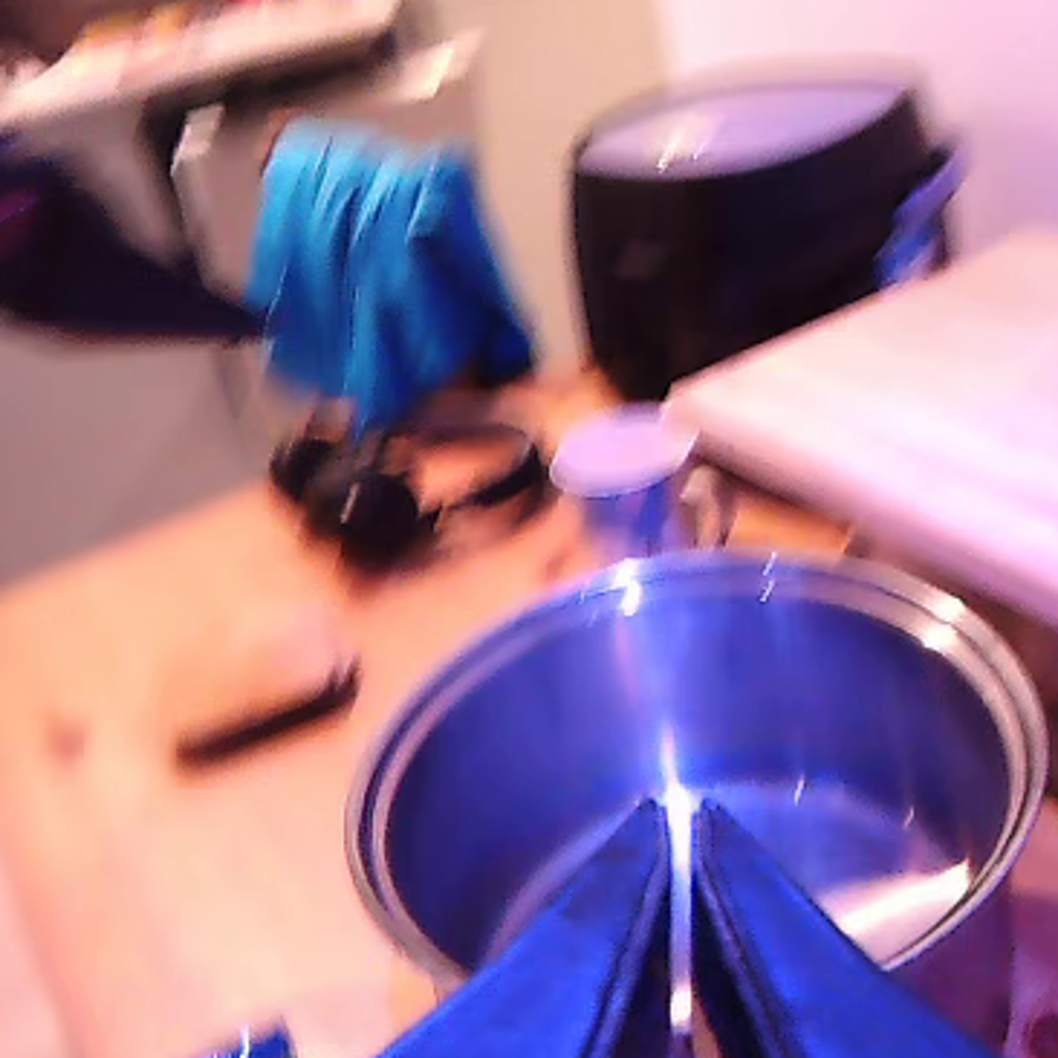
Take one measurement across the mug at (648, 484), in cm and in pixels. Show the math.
Actual size: about 7.1 cm
Edges: (586, 523), (689, 460)
Apparent size = sqrt((689 - 586)^2 + (523 - 460)^2) = 121 px
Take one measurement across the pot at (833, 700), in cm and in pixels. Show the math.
Actual size: about 23.5 cm
Edges: (380, 743), (1032, 815)
Apparent size = sqrt((1032 - 380)^2 + (815 - 743)^2) = 656 px
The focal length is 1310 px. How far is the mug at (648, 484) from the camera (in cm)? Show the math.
Depth = focal length * actual size / apparent size = 1310 * 7.1 / 121 = 76.9 cm
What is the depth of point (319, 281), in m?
0.999
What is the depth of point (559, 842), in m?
0.593
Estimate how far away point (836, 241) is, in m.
0.775
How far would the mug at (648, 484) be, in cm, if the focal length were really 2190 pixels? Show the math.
Depth = focal length * actual size / apparent size = 2190 * 7.1 / 121 = 128.5 cm
